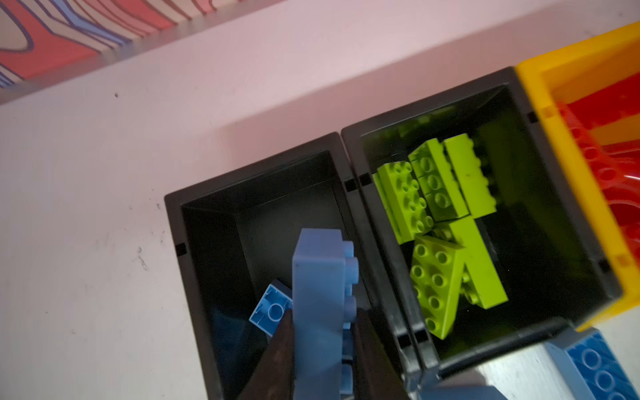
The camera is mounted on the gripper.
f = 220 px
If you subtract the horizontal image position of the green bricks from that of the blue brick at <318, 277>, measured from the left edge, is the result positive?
no

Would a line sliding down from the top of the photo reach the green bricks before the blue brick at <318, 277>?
yes

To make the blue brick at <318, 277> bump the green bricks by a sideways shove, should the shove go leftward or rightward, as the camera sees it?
rightward

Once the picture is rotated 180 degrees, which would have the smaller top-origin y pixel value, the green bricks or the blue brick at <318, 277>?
the blue brick

